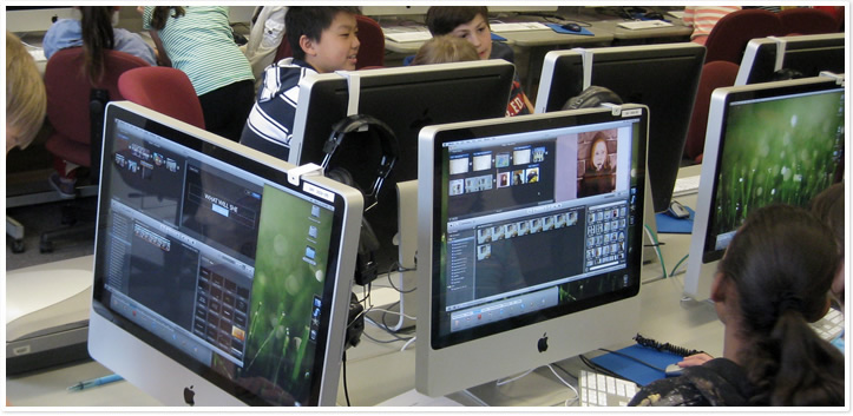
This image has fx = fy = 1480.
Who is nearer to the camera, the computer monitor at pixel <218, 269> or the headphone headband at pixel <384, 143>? the computer monitor
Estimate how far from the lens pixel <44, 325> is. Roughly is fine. about 9 ft
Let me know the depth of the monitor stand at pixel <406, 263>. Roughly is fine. about 9 ft
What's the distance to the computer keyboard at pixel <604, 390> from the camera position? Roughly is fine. about 9 ft
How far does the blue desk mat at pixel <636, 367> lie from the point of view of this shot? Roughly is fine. about 9 ft
